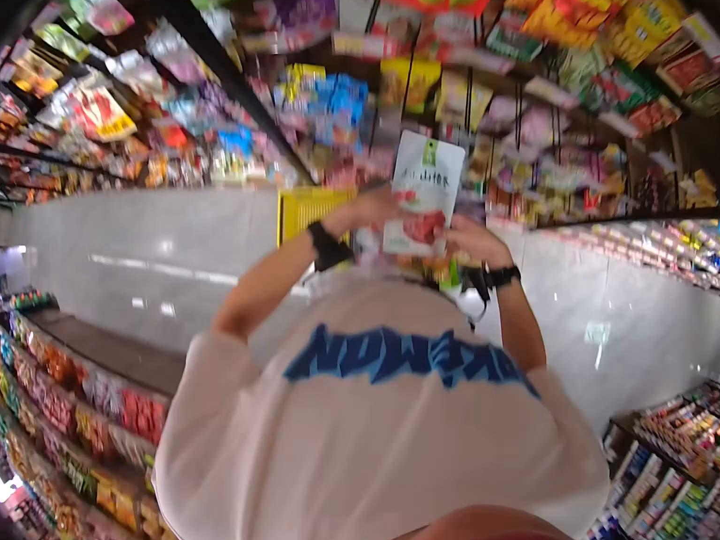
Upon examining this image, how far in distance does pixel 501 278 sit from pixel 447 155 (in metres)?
0.25

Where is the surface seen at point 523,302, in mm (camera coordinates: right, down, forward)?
(290, 56, 456)

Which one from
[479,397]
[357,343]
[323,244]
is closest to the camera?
[479,397]

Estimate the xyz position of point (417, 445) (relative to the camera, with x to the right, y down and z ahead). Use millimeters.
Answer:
(36, 115, 162)

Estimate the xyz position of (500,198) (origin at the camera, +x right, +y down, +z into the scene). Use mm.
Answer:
(722, -379, 1350)

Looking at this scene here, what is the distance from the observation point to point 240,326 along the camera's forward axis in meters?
0.37

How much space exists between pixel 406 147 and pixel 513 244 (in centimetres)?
141.9

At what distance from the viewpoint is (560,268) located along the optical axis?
159.8 cm

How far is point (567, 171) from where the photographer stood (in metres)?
0.73

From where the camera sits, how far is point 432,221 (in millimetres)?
505

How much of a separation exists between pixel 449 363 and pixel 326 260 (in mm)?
289

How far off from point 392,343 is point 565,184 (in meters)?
0.99

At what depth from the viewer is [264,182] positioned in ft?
4.55

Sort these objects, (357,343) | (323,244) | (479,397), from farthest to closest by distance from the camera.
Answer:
(323,244)
(357,343)
(479,397)

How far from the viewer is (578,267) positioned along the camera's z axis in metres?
1.55

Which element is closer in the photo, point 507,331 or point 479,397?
point 479,397

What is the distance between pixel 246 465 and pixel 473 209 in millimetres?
1083

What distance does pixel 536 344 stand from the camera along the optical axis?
415 millimetres

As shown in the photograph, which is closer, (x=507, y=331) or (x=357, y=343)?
(x=357, y=343)

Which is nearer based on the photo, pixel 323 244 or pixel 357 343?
pixel 357 343

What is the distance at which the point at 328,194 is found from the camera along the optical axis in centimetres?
137.1

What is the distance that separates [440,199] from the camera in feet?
1.70

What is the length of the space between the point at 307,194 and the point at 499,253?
3.562 ft
